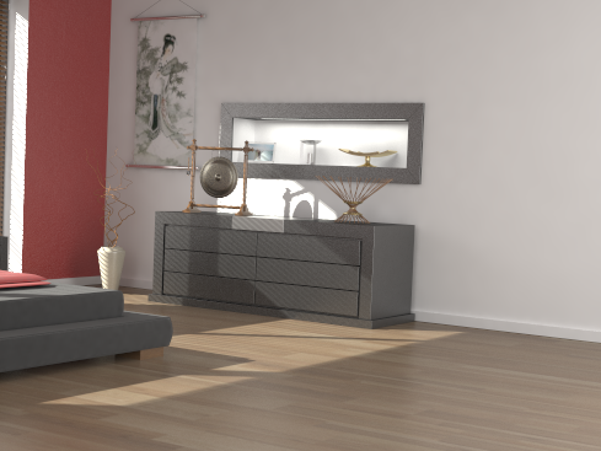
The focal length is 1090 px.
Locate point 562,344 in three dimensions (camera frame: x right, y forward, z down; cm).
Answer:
(147, 604, 67)

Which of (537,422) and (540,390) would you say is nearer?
(537,422)

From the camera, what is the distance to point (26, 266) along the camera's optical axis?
25.4 ft

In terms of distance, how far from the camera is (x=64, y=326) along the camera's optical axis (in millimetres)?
4709

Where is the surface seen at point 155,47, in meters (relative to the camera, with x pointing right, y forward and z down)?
(-1.06, 8.03, -1.30)

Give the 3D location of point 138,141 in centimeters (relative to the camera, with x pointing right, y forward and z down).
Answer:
(-120, 813, -62)

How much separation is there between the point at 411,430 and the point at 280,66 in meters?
4.08

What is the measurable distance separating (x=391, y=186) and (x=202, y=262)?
132 cm

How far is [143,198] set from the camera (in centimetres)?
813

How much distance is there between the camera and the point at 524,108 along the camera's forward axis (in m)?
6.43

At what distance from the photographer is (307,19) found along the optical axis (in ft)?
23.9

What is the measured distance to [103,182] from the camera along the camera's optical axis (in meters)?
8.33

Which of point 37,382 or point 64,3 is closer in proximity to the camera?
point 37,382

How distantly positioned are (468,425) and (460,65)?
327cm

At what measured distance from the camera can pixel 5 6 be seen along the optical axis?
771 cm

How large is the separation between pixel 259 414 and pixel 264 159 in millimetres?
3858

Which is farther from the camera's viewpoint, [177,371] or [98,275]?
[98,275]

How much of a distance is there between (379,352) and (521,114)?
183 cm

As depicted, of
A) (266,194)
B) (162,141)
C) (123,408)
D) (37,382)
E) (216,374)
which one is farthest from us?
(162,141)

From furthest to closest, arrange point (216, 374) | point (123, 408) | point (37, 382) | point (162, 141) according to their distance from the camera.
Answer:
point (162, 141), point (216, 374), point (37, 382), point (123, 408)

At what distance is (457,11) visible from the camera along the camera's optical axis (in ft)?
21.9

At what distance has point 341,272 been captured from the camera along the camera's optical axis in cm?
651

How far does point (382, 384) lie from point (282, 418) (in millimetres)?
851
